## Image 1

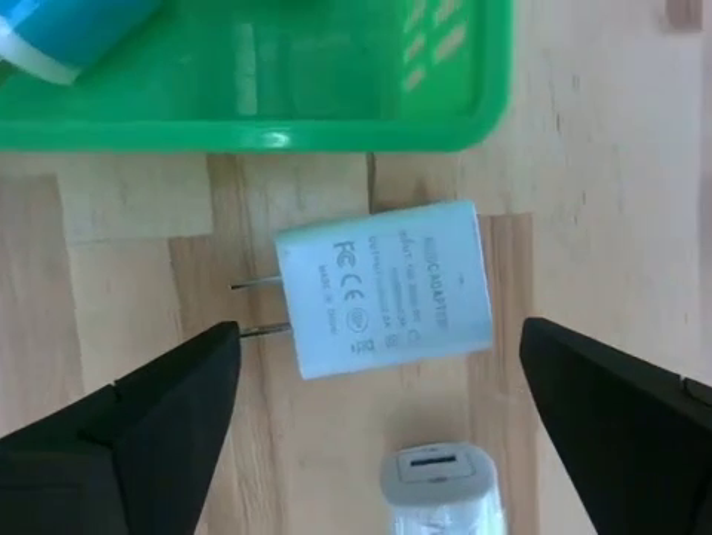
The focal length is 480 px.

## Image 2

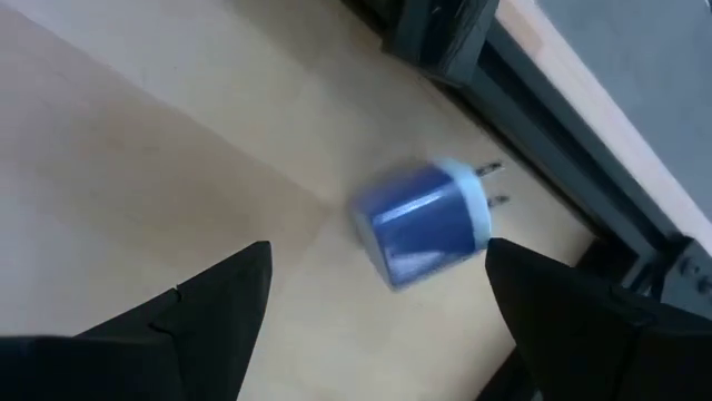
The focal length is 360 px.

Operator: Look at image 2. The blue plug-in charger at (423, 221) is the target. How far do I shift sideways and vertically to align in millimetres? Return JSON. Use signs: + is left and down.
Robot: {"left_mm": -9, "down_mm": -13}
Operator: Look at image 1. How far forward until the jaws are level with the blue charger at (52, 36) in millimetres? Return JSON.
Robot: {"estimate_mm": 22}
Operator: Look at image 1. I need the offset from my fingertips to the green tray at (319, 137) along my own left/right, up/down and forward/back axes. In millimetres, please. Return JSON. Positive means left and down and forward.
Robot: {"left_mm": 15, "down_mm": -48, "forward_mm": -19}
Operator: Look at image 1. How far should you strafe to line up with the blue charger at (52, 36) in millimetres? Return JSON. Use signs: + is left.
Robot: {"left_mm": 76}
